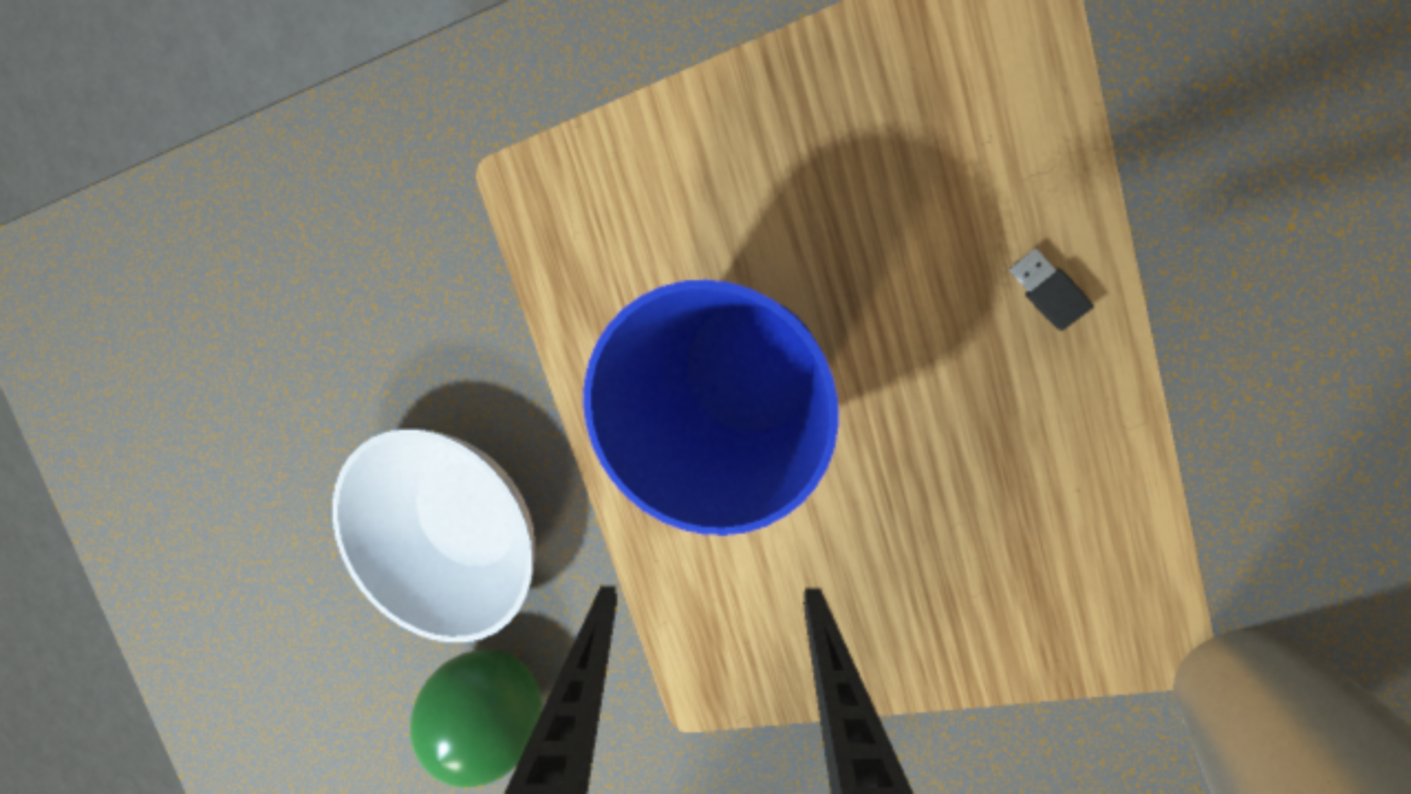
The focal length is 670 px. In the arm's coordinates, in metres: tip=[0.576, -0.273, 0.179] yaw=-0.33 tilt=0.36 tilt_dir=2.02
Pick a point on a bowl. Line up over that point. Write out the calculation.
Bowl: pixel (435, 534)
Going straight down, the gripper lands at: (790, 431)
Gap right in the picture ≈ -0.198 m
Gap up in the picture ≈ -0.082 m
Picture right, in the arm's axes = (cos(yaw), sin(yaw)) = (cos(-0.33), sin(-0.33)) = (0.946, -0.324)
Picture up, in the arm's axes = (-sin(yaw), cos(yaw)) = (0.324, 0.946)
Move = gap right × picture right + gap up × picture up = -0.198 × (0.946, -0.324) + (-0.082) × (0.324, 0.946) = (-0.214, -0.013) m
Goal = tip + move = (0.576, -0.273) + (-0.214, -0.013) = (0.362, -0.286) m
Length of the move = √((-0.214)² + (-0.013)²) = 0.214 m
Lined up already (within 0.02 m)? 0.214 ≥ 0.02, so no
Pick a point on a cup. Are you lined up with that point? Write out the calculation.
Cup: pixel (711, 406)
Going straight down, the gripper lands at: (790, 431)
Gap right in the picture ≈ -0.040 m
Gap up in the picture ≈ 0.004 m
Picture right, in the arm's axes = (cos(yaw), sin(yaw)) = (cos(-0.33), sin(-0.33)) = (0.946, -0.324)
Picture up, in the arm's axes = (-sin(yaw), cos(yaw)) = (0.324, 0.946)
Move = gap right × picture right + gap up × picture up = -0.040 × (0.946, -0.324) + 0.004 × (0.324, 0.946) = (-0.037, 0.017) m
Goal = tip + move = (0.576, -0.273) + (-0.037, 0.017) = (0.539, -0.256) m
Length of the move = √((-0.037)² + 0.017²) = 0.041 m
Lined up (within 0.02 m)? 0.041 ≥ 0.02, so no
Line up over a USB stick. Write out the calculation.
USB stick: pixel (1050, 290)
Going straight down, the gripper lands at: (790, 431)
Gap right in the picture ≈ 0.097 m
Gap up in the picture ≈ 0.062 m
Picture right, in the arm's axes = (cos(yaw), sin(yaw)) = (cos(-0.33), sin(-0.33)) = (0.946, -0.324)
Picture up, in the arm's axes = (-sin(yaw), cos(yaw)) = (0.324, 0.946)
Move = gap right × picture right + gap up × picture up = 0.097 × (0.946, -0.324) + 0.062 × (0.324, 0.946) = (0.112, 0.027) m
Goal = tip + move = (0.576, -0.273) + (0.112, 0.027) = (0.688, -0.246) m
Length of the move = √(0.112² + 0.027²) = 0.115 m
Lined up already (within 0.02 m)? 0.115 ≥ 0.02, so no
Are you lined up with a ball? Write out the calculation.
Ball: pixel (475, 717)
Going straight down, the gripper lands at: (790, 431)
Gap right in the picture ≈ -0.145 m
Gap up in the picture ≈ -0.148 m
Picture right, in the arm's axes = (cos(yaw), sin(yaw)) = (cos(-0.33), sin(-0.33)) = (0.946, -0.324)
Picture up, in the arm's axes = (-sin(yaw), cos(yaw)) = (0.324, 0.946)
Move = gap right × picture right + gap up × picture up = -0.145 × (0.946, -0.324) + (-0.148) × (0.324, 0.946) = (-0.185, -0.093) m
Goal = tip + move = (0.576, -0.273) + (-0.185, -0.093) = (0.391, -0.366) m
Length of the move = √((-0.185)² + (-0.093)²) = 0.207 m
Lined up (within 0.02 m)? 0.207 ≥ 0.02, so no
